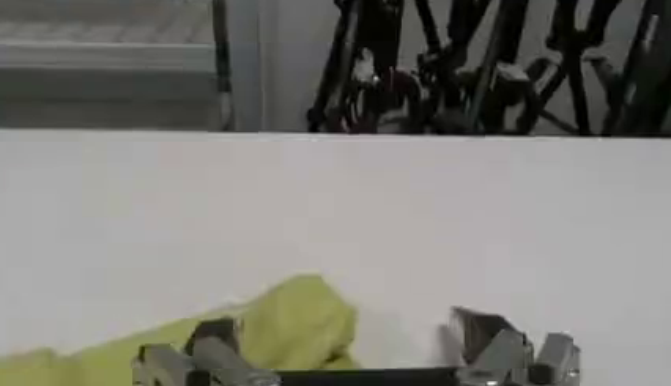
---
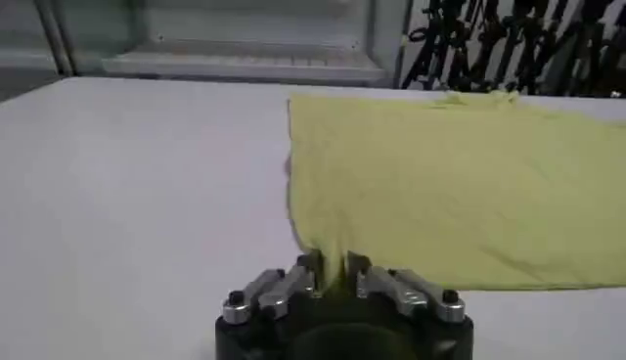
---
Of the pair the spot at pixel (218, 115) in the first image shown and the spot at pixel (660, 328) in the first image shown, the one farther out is the spot at pixel (218, 115) in the first image shown.
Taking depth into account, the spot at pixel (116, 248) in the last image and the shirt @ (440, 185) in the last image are 29.5 cm apart.
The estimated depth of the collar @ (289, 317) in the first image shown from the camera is 22.6 cm.
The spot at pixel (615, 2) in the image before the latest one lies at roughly 107.6 cm from the camera.
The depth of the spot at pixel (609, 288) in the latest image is 22.6 cm.
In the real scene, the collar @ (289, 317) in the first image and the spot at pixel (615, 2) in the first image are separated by 112.9 cm, point to point.
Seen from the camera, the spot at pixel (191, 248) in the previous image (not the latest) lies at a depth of 26.9 cm.
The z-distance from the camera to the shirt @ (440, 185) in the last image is 33.3 cm.
